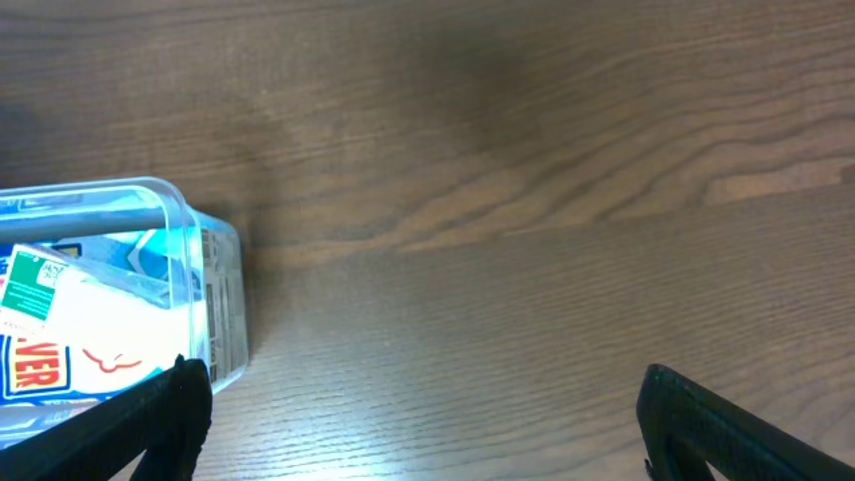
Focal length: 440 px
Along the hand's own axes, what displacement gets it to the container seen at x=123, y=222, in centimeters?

left: 19.0; down: 3.2; forward: 17.6

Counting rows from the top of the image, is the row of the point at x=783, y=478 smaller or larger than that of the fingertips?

Larger

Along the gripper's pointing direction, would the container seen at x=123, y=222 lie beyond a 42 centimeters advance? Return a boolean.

False

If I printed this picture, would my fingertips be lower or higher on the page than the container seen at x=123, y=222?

Lower

